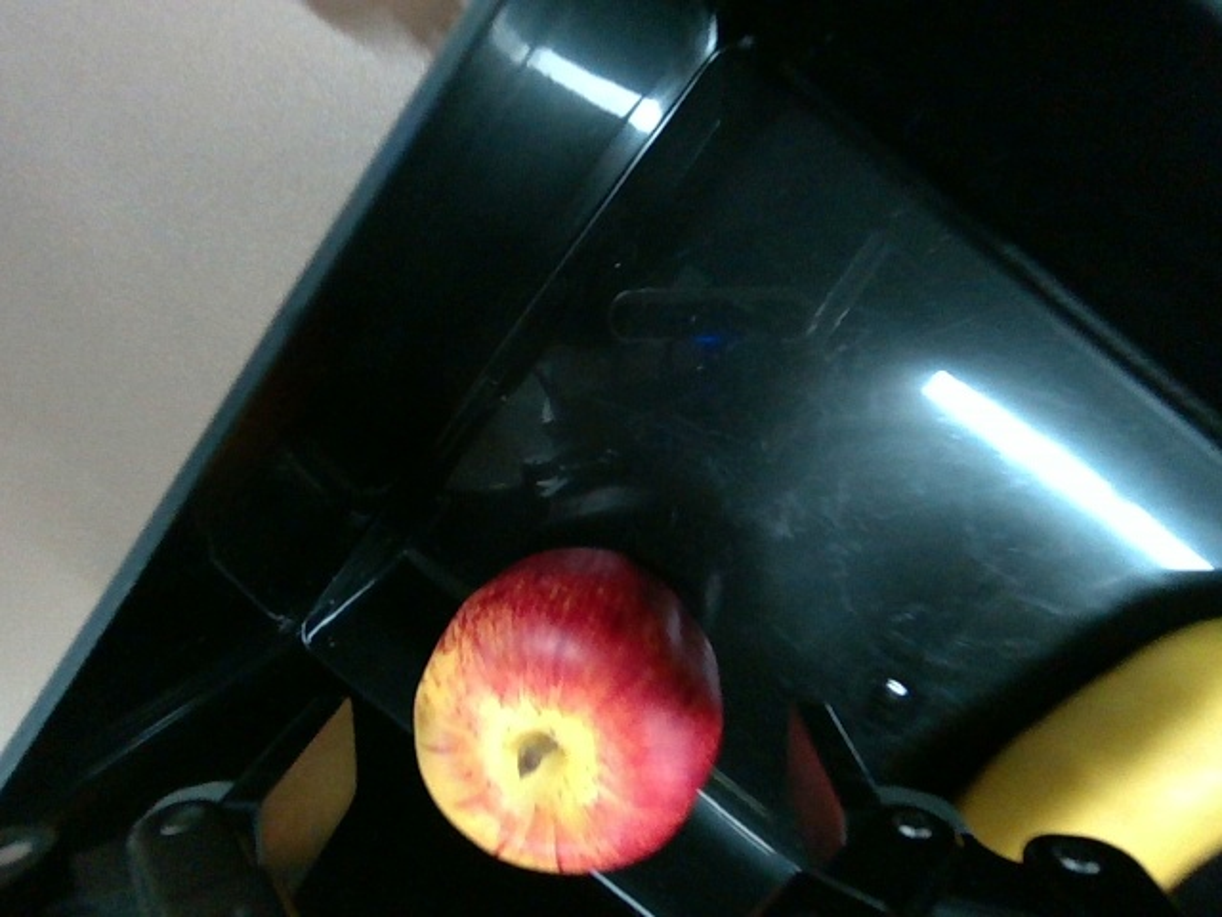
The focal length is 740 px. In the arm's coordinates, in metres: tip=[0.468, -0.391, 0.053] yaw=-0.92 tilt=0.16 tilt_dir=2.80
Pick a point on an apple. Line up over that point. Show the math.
Apple: at (568, 709)
Where the gripper would land: (570, 746)
Error right in the image ≈ 0.001 m
Error up in the image ≈ 0.013 m
Image right, in the arm's axes = (cos(yaw), sin(yaw)) = (cos(-0.92), sin(-0.92)) = (0.606, -0.796)
Image up, in the arm's axes = (-sin(yaw), cos(yaw)) = (0.796, 0.606)
Move = error right · image right + error up · image up = 0.001 · (0.606, -0.796) + 0.013 · (0.796, 0.606) = (0.011, 0.007) m
Target = tip + move = (0.468, -0.391) + (0.011, 0.007) = (0.479, -0.384) m
Distance to move = √(0.011² + 0.007²) = 0.013 m
Lined up to begin with (within 0.02 m)? 0.013 < 0.02, so yes
